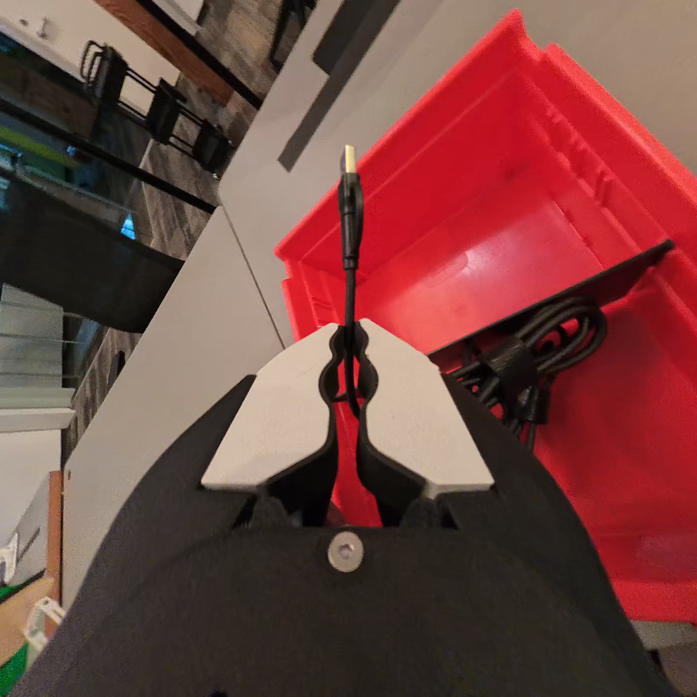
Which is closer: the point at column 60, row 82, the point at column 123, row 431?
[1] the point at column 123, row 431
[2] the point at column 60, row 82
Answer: 1
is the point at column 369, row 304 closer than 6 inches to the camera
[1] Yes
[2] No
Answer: 2
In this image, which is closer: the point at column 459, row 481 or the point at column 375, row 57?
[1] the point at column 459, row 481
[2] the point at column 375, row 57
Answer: 1
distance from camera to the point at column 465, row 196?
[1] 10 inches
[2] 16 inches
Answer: 1
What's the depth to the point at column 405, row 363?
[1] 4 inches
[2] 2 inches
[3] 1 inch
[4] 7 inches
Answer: 1
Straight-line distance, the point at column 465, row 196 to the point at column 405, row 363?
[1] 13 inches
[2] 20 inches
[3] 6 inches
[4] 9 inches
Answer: 4
